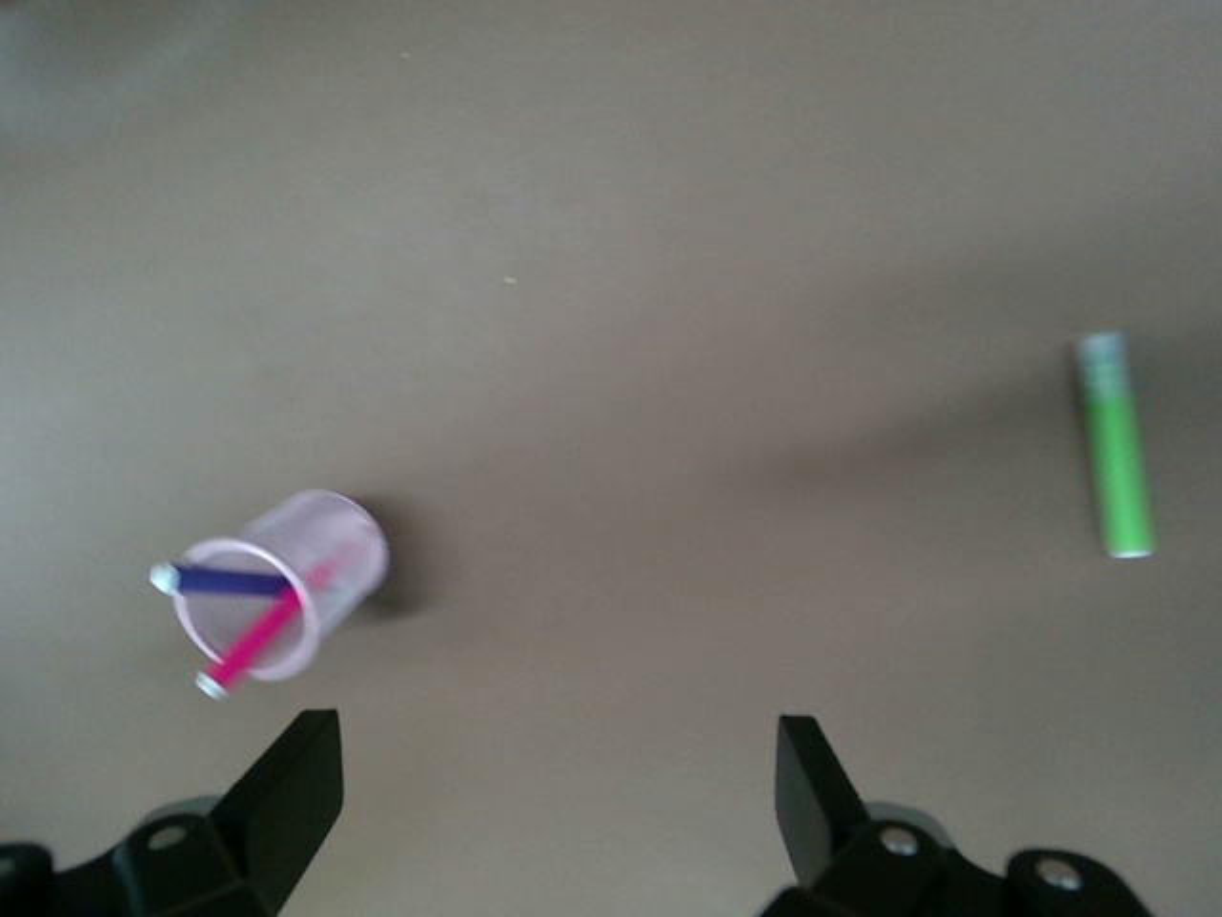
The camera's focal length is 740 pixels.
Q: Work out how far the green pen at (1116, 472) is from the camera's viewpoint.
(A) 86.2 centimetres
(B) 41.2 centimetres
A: (B) 41.2 centimetres
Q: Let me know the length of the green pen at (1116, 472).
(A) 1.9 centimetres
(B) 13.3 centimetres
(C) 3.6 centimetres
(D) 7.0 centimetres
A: (B) 13.3 centimetres
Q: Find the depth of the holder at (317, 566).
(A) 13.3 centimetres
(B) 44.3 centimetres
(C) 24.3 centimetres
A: (B) 44.3 centimetres
